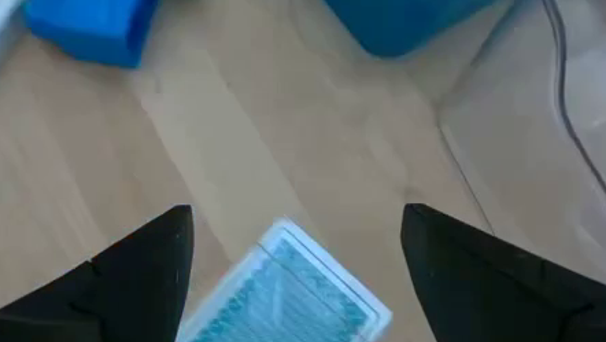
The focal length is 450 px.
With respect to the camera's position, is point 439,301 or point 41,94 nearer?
point 439,301

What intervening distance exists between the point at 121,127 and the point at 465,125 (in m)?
0.190

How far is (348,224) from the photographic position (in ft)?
0.762

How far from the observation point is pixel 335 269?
8.85 inches

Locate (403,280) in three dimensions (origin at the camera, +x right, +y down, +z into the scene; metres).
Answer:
(0.049, 0.054, 0.230)

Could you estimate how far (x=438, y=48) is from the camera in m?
0.273

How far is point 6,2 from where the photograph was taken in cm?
21.1

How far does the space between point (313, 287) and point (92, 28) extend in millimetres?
166

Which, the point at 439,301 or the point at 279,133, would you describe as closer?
the point at 439,301

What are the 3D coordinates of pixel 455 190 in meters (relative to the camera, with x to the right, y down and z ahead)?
(0.081, 0.010, 0.248)

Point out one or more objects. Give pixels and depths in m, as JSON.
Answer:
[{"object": "blue-backed card", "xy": [281, 309], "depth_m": 0.215}]

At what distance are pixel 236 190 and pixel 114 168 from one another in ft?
0.208

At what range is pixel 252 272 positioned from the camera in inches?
8.54

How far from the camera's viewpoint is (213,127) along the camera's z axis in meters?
0.233

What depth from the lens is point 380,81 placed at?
10.22 inches

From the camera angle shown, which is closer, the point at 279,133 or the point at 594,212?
the point at 279,133

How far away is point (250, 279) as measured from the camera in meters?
0.216

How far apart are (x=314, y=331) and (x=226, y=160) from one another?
0.094m
